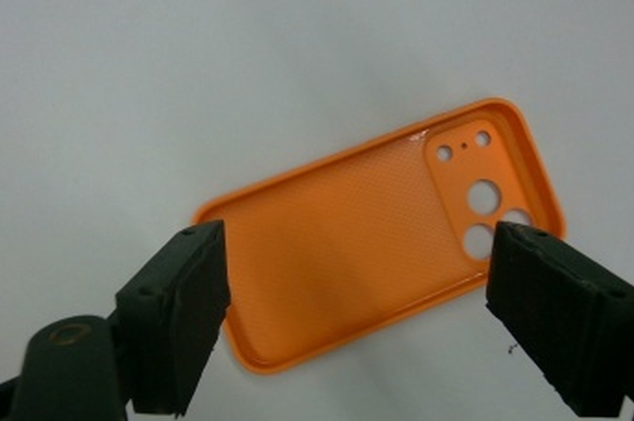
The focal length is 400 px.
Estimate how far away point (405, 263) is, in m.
0.179
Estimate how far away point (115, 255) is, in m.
0.167
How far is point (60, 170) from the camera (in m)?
0.167
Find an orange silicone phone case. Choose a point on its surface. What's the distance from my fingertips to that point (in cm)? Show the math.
Where the fingertips would meet: pixel (354, 251), depth ≈ 11.2 cm
Orange silicone phone case: pixel (348, 257), depth ≈ 17.6 cm
Ahead = object depth - fingertip depth = 17.6 - 11.2 = 6.4 cm
Right of the fingertips ≈ 0.3 cm
Down from the fingertips ≈ 0.7 cm
Total distance = sqrt(ahead^2 + right^2 + down^2) = sqrt(6.4^2 + 0.3^2 + 0.7^2) = 6.4 cm
